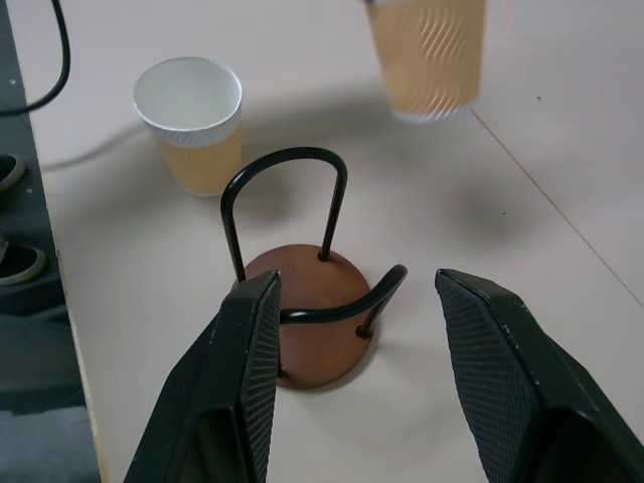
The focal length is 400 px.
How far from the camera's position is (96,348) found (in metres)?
0.268

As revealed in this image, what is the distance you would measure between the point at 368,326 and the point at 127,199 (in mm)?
218

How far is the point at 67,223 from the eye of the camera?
1.014 feet

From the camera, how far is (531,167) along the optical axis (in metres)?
0.377

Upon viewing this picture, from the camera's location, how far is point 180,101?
29.9cm

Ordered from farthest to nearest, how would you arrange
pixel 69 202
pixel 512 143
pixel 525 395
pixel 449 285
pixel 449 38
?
pixel 512 143, pixel 69 202, pixel 449 38, pixel 449 285, pixel 525 395

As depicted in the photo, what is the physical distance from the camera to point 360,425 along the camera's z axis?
0.257 m

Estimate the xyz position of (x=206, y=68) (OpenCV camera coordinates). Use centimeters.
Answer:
(-8.1, -12.7, 28.8)

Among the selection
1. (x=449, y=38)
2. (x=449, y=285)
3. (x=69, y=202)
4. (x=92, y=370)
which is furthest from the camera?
(x=69, y=202)

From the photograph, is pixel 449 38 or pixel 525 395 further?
pixel 449 38

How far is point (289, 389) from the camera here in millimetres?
264

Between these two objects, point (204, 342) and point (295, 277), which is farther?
point (295, 277)

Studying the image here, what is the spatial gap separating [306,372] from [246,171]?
0.471 ft

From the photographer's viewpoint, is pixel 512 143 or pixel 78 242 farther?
pixel 512 143

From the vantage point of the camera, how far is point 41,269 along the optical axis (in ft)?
3.384

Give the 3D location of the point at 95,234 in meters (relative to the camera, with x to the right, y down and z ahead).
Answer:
(-0.173, -0.007, 0.307)

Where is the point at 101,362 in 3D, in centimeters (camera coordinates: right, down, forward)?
(-14.5, 8.0, 26.4)

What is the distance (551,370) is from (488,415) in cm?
1.8

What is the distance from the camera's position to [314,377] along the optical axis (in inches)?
10.39

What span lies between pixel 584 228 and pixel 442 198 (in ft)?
0.420

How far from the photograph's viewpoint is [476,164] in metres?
0.372

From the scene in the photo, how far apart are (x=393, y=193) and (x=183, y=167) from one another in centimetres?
17.4

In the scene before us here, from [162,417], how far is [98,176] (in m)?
0.325
